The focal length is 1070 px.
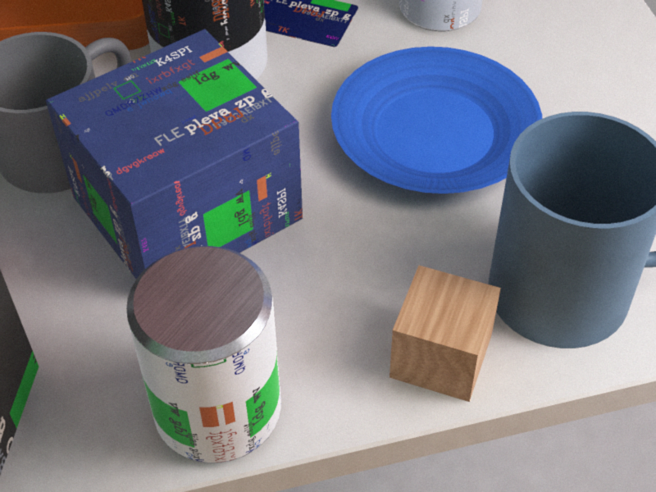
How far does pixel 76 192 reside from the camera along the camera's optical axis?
2.344 feet

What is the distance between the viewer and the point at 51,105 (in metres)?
0.659

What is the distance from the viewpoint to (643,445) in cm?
144.1

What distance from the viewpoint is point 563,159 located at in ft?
2.119

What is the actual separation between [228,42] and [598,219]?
287 mm

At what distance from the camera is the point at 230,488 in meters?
0.605

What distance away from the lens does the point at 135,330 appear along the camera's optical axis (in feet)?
1.741

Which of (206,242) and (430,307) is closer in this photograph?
(430,307)

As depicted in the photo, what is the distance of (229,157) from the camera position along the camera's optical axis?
0.630m

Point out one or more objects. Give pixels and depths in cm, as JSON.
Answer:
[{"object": "cube", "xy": [443, 332], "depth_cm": 59.9}, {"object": "mug", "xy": [28, 87], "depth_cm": 75.7}, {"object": "card", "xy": [309, 19], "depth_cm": 85.1}, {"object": "box", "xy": [179, 153], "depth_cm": 63.1}]

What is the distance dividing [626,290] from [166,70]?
0.314 m

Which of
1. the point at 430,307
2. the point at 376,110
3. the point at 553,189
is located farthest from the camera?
the point at 376,110

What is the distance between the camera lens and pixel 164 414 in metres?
0.573

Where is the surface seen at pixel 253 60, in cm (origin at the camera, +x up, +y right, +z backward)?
(13.8, -5.5, -79.1)

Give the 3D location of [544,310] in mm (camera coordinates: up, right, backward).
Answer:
(-38, 127, -627)

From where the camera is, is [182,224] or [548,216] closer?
[548,216]

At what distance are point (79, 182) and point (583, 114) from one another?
1.046 feet
